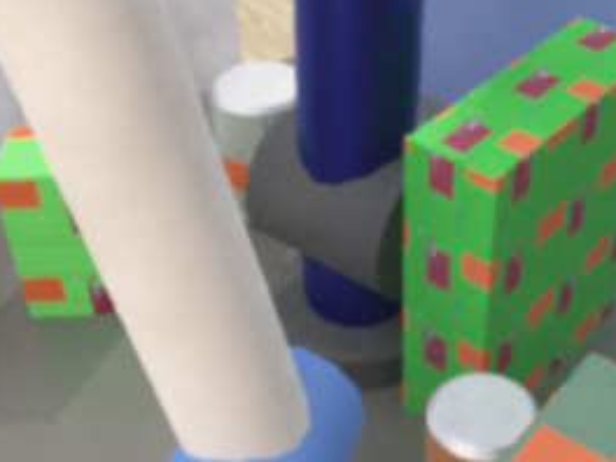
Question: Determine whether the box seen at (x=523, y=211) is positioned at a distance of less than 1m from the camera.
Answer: yes

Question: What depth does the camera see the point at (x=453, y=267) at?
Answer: About 0.546m from the camera.

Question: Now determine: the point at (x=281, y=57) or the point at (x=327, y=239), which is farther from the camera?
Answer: the point at (x=281, y=57)

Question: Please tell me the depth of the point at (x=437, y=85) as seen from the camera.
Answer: Looks like 0.965m.

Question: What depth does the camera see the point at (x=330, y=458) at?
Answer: The camera is 0.444m from the point at (x=330, y=458).

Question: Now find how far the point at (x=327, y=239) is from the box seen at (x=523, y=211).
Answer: I'd say 0.125m.

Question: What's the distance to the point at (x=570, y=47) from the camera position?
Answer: Close to 0.582m.

